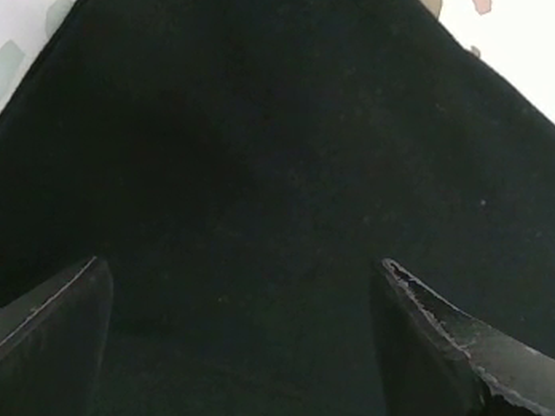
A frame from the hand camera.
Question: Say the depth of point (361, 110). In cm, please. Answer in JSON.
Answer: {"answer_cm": 18.4}

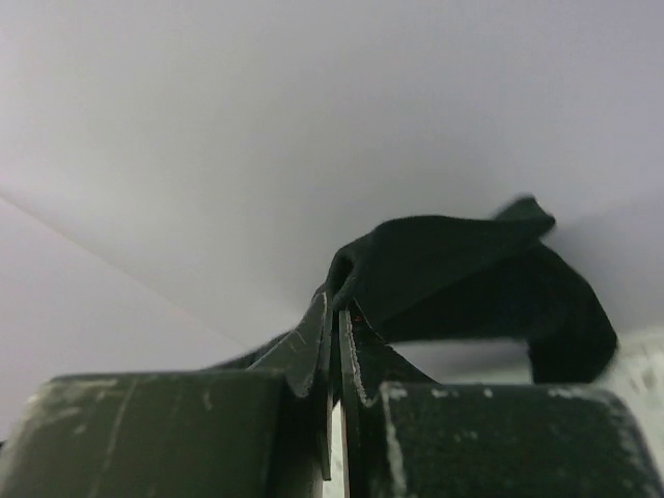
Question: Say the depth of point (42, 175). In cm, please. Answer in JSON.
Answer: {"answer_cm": 69.8}

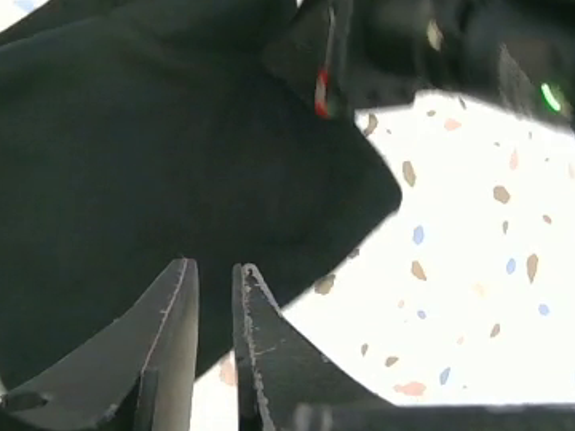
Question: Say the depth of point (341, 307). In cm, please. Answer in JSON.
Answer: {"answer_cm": 42.4}

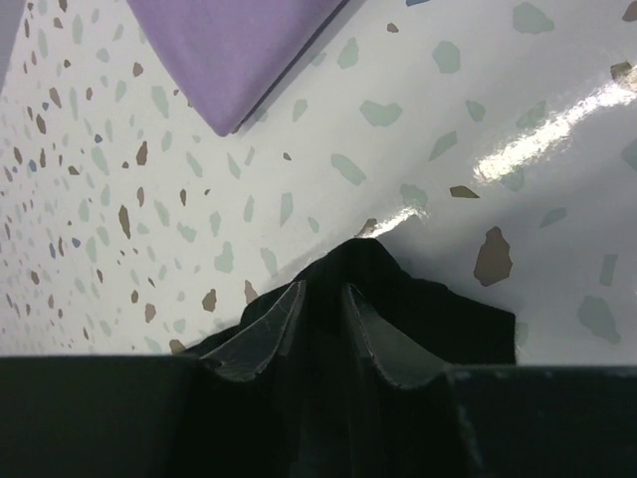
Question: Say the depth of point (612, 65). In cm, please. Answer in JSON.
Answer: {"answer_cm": 11.4}

